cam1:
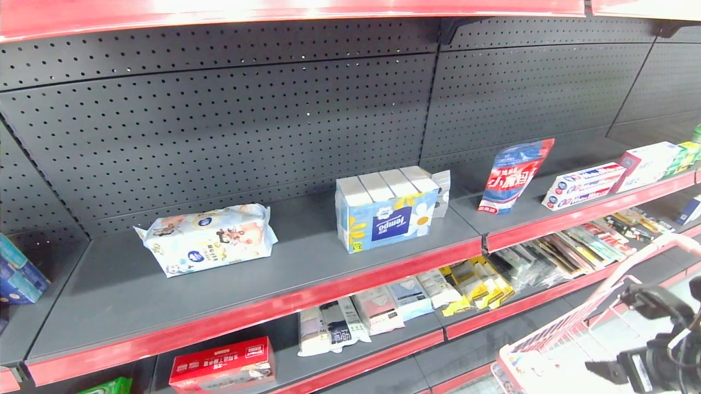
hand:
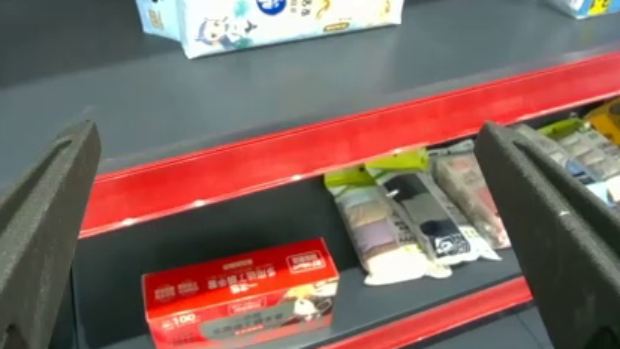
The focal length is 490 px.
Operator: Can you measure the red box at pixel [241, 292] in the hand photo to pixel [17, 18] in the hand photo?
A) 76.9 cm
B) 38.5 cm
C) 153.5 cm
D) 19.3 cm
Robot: B)
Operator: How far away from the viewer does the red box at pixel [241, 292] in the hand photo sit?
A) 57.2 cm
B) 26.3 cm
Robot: A)
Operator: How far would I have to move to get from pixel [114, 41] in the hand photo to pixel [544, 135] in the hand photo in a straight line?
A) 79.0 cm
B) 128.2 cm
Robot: A)
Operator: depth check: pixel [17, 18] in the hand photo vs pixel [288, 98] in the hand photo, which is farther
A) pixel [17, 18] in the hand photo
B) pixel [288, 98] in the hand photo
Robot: A)
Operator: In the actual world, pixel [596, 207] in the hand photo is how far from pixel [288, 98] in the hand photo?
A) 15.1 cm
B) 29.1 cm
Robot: B)
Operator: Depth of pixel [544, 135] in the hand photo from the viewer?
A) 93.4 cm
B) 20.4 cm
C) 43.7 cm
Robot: A)
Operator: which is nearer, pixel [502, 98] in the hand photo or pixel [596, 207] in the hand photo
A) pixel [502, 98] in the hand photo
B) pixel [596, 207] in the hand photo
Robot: B)
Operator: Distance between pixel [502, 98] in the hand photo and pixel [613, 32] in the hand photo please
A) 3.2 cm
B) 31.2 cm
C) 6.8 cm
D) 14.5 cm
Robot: D)
